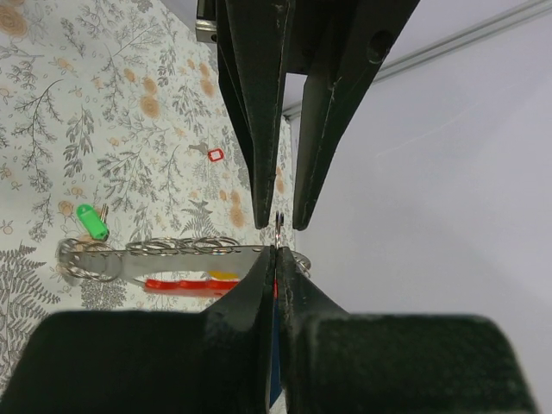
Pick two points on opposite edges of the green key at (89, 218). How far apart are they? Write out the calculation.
Actual size ~ 5.3 cm
Edge pixels: (80, 205), (105, 239)
Size in the image = sqrt((105 - 80)**2 + (239 - 205)**2) = 42 px
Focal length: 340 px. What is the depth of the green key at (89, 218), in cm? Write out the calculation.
Distance = focal length * actual size / size in the image = 340 * 5.3 / 42 = 42.9 cm
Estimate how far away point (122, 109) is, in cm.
51.2
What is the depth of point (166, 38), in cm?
63.1
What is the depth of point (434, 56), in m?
0.84
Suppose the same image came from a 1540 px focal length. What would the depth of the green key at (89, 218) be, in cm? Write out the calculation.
Distance = focal length * actual size / size in the image = 1540 * 5.3 / 42 = 194.3 cm
